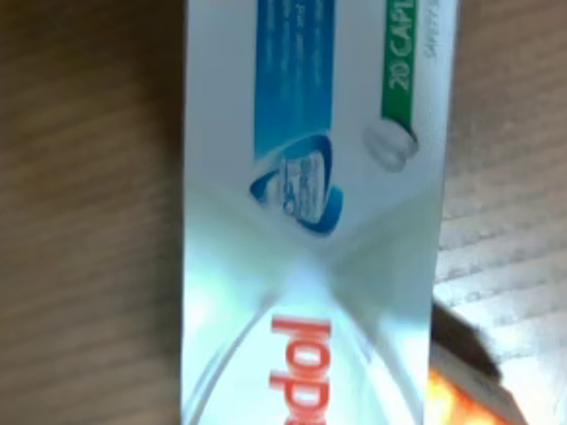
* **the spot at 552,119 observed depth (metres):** 0.15
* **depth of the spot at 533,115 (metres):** 0.15
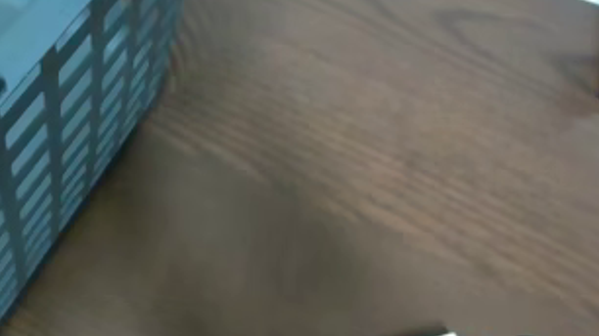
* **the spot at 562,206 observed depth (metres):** 0.55
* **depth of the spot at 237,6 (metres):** 0.59
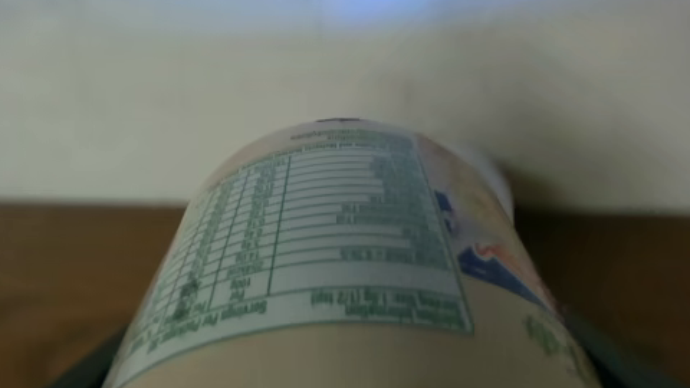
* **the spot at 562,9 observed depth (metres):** 0.14
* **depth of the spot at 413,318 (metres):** 0.05
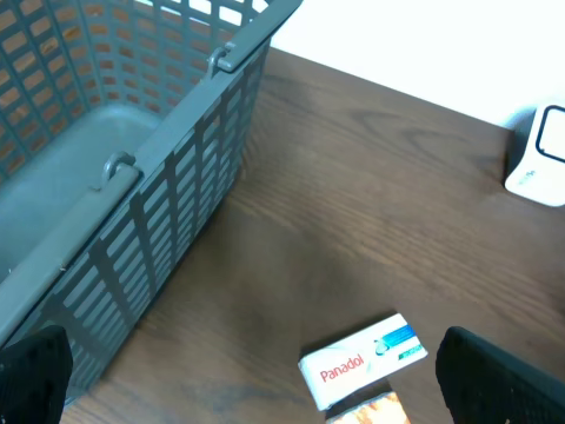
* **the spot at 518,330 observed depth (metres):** 0.47
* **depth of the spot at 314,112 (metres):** 0.63
